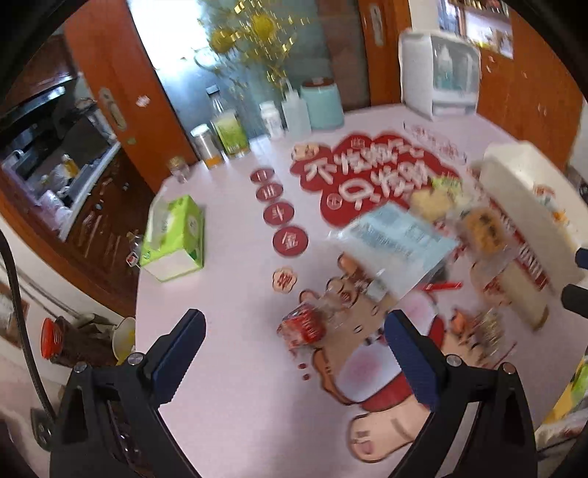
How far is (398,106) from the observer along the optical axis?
58.9 cm

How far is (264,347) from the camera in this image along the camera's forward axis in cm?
26.0

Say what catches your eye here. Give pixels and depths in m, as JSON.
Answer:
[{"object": "small red wrapped snack", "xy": [303, 327], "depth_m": 0.235}]

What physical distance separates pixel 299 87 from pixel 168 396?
0.704 m

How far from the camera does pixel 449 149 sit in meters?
0.414

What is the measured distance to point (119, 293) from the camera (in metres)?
0.976

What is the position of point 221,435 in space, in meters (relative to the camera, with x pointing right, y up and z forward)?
(-0.087, -0.229, 0.197)

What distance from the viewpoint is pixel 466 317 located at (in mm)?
217

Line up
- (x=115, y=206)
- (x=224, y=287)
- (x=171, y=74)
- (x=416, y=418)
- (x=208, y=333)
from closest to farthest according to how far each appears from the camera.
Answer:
1. (x=416, y=418)
2. (x=208, y=333)
3. (x=224, y=287)
4. (x=171, y=74)
5. (x=115, y=206)

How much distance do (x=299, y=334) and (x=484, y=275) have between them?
0.277m

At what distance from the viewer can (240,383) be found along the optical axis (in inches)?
9.32

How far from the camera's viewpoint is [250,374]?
242 millimetres

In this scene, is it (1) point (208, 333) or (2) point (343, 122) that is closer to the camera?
(1) point (208, 333)

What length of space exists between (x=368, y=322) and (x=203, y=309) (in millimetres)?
229

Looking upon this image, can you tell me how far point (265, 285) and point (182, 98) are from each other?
0.539m

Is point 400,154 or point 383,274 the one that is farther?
point 400,154

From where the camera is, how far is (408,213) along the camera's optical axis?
0.927ft

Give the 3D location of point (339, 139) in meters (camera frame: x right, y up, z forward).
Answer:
(0.116, 0.269, 0.501)
